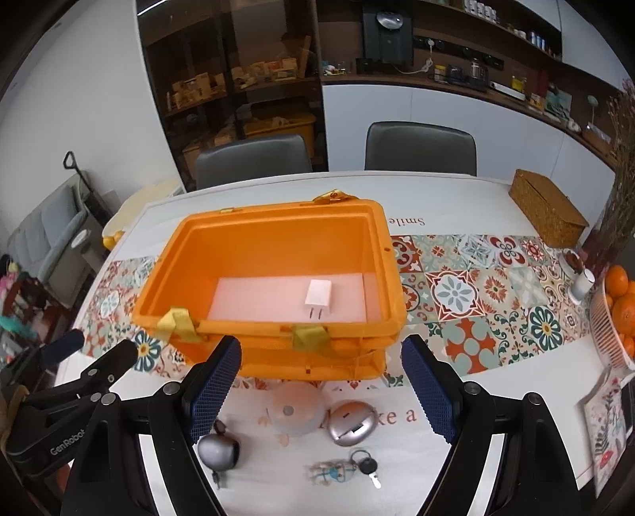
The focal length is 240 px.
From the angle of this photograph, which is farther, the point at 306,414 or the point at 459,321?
the point at 459,321

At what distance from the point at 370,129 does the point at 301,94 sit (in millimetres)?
1027

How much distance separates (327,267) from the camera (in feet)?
1.287

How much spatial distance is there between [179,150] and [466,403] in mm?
1526

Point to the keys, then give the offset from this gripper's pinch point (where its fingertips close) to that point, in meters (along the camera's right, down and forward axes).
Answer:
(367, 466), offset (0.054, 0.194, 0.091)

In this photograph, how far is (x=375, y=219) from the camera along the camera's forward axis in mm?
286

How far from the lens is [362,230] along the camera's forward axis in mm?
331

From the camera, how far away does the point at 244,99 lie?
1270 mm

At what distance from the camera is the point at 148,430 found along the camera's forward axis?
0.188 ft

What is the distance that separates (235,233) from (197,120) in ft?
4.323

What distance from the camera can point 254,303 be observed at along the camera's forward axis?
15.04 inches

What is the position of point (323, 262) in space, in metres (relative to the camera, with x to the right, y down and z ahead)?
(0.003, -0.017, 0.384)

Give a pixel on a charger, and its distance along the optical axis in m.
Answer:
(318, 296), 0.353 m

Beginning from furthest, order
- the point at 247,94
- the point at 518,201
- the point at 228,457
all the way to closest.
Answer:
the point at 247,94
the point at 518,201
the point at 228,457

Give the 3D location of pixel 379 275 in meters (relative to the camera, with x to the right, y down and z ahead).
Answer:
(0.059, 0.002, 0.246)

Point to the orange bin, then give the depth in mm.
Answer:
[381, 278], 242 mm

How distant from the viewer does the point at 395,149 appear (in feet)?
2.125

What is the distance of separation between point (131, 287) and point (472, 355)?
68.9cm

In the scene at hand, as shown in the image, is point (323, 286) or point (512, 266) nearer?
point (323, 286)

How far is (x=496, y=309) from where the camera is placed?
1.121ft
